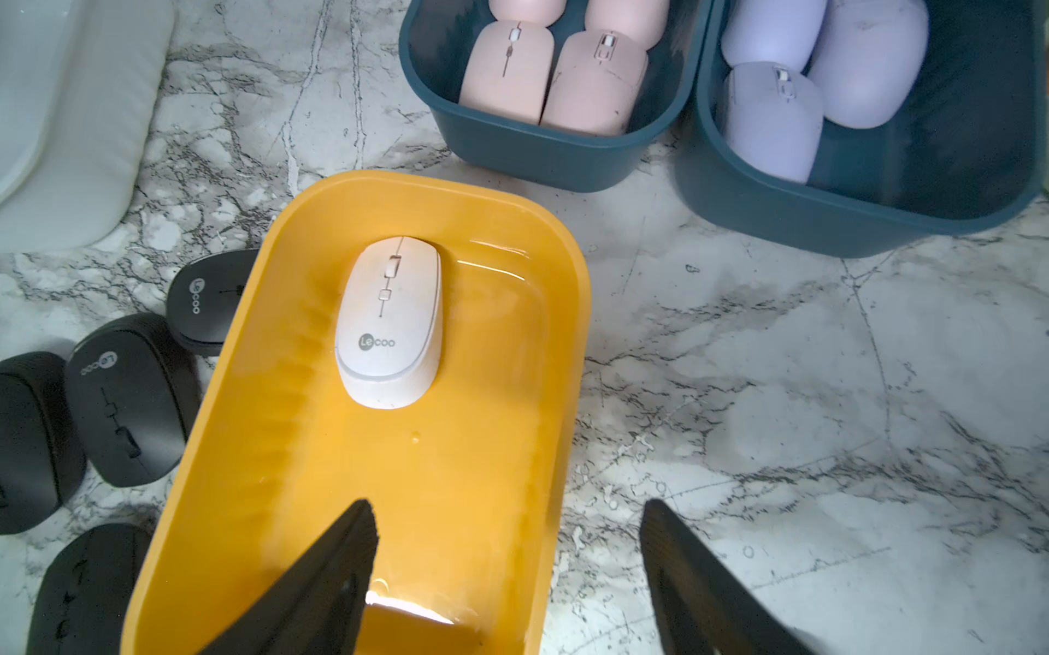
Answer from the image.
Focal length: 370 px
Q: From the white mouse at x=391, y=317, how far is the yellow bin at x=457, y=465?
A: 8.9 centimeters
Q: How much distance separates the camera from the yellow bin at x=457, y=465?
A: 21.7 centimeters
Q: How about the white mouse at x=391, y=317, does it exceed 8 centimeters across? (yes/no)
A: No
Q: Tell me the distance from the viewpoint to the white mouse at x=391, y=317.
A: 20.9 centimeters
